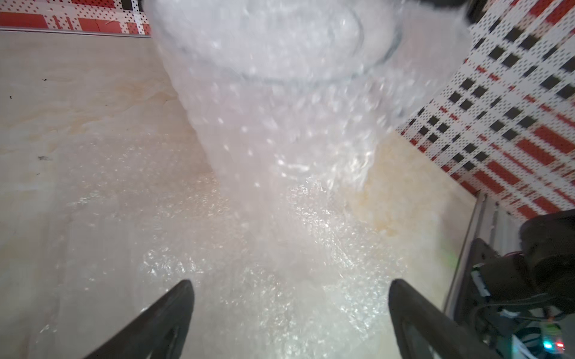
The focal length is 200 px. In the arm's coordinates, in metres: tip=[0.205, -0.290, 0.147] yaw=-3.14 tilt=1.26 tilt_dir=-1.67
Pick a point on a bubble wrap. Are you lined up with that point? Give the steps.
Bubble wrap: pixel (134, 226)
Spot straight below the gripper: (246, 338)
Gap right in the picture ~ -0.131 m
Gap up in the picture ~ 0.084 m
Picture right, in the arm's axes = (cos(yaw), sin(yaw)) = (cos(-3.14), sin(-3.14)) = (-1.000, -0.002)
Picture up, in the arm's axes = (-sin(yaw), cos(yaw)) = (0.002, -1.000)
Move = gap right * picture right + gap up * picture up = -0.131 * (-1.000, -0.002) + 0.084 * (0.002, -1.000) = (0.131, -0.084) m
Target = tip + move = (0.205, -0.290) + (0.131, -0.084) = (0.336, -0.374) m
Distance to move = sqrt(0.131**2 + (-0.084)**2) = 0.156 m
Lined up (within 0.02 m)? 0.156 >= 0.02, so no
